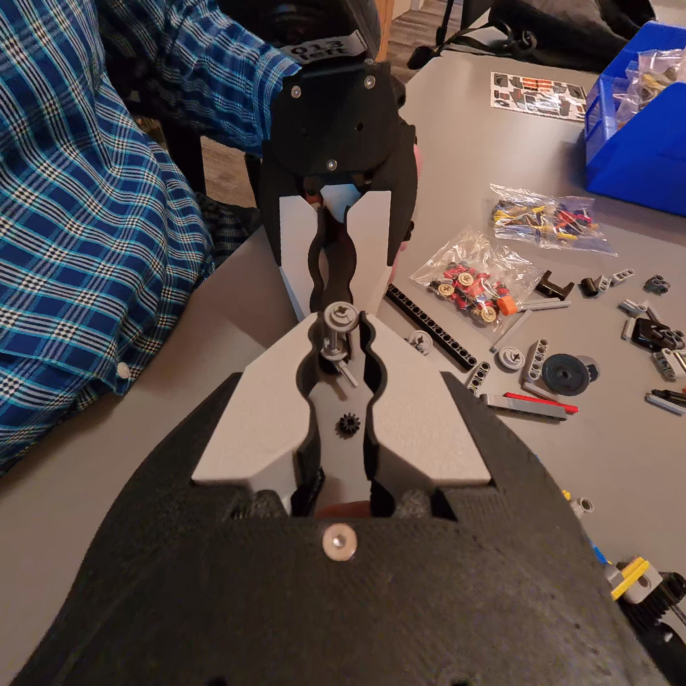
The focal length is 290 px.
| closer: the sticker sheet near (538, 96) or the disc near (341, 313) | the disc |
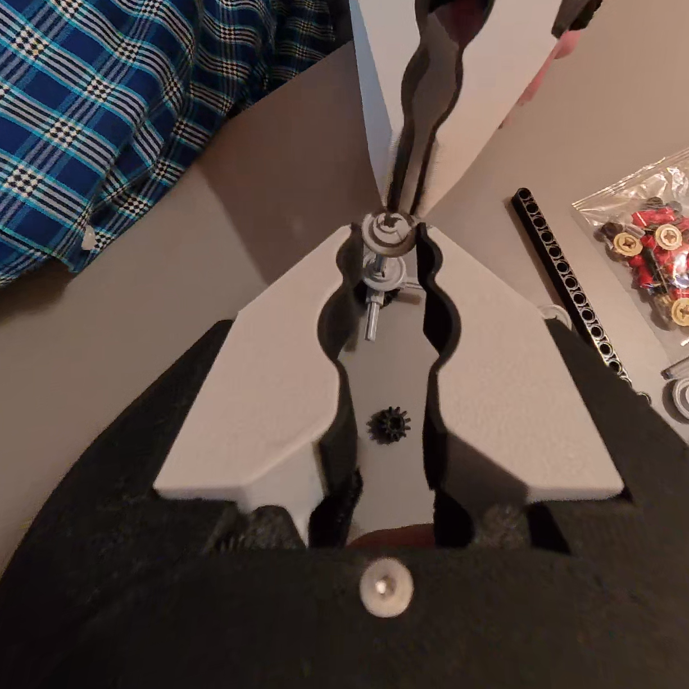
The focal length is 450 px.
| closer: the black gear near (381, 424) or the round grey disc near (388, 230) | the round grey disc |
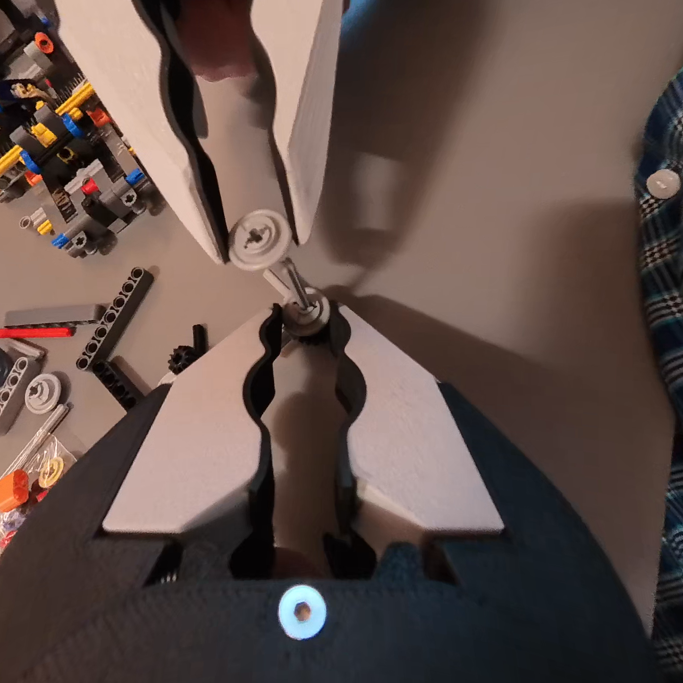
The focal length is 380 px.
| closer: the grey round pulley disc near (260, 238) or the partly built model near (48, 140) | the grey round pulley disc |
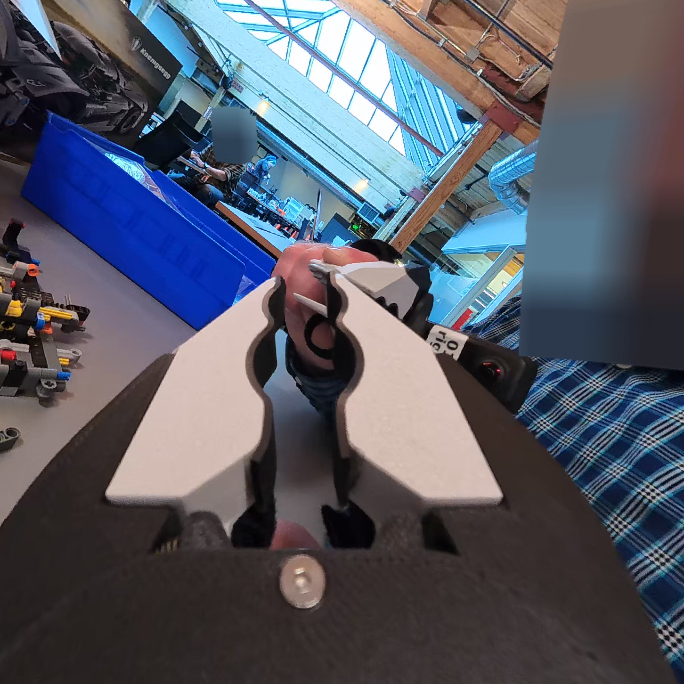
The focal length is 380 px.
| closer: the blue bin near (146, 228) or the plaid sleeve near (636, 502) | the plaid sleeve |
